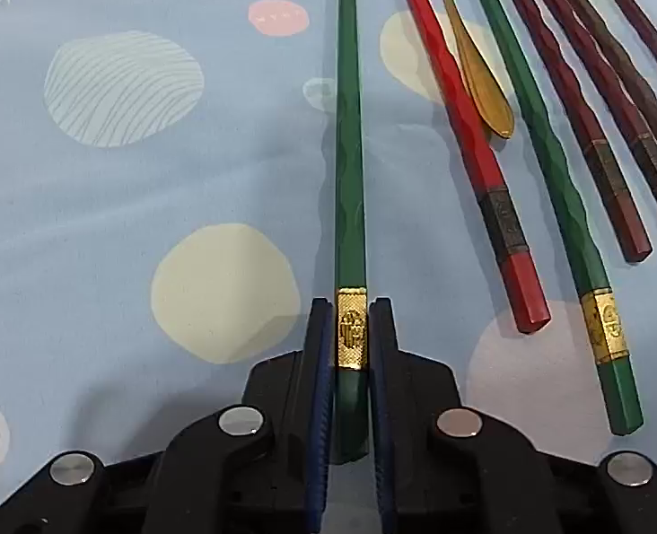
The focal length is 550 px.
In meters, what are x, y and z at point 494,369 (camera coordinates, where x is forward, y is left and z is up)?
(0.132, -0.041, -0.026)

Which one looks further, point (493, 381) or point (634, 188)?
point (634, 188)

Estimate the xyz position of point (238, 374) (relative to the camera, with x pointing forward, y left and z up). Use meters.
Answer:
(0.126, 0.021, -0.025)

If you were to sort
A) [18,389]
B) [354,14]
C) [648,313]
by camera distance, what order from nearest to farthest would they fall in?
[18,389], [648,313], [354,14]

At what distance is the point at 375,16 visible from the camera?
17.2 cm

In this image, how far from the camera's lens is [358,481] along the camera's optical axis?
119 millimetres

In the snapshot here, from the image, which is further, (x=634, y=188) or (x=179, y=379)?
(x=634, y=188)

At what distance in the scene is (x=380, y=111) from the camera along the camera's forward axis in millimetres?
157

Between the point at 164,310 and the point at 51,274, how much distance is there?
32 mm

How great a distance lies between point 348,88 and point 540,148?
0.062 m

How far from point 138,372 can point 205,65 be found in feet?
0.302

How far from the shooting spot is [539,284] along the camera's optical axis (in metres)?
0.141

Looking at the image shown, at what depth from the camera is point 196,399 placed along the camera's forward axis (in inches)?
4.82

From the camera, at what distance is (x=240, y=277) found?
0.134 metres

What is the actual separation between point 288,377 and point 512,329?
0.070 m

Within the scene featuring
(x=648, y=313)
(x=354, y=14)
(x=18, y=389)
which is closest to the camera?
(x=18, y=389)

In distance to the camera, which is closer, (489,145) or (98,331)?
(98,331)

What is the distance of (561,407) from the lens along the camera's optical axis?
0.129m

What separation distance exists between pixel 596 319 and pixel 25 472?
0.148 metres

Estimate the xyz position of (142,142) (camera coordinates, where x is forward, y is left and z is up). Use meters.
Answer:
(0.144, 0.052, 0.033)

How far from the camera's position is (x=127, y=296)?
129 mm

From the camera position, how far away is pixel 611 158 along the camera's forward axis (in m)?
0.156

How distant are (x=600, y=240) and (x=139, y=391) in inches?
5.14
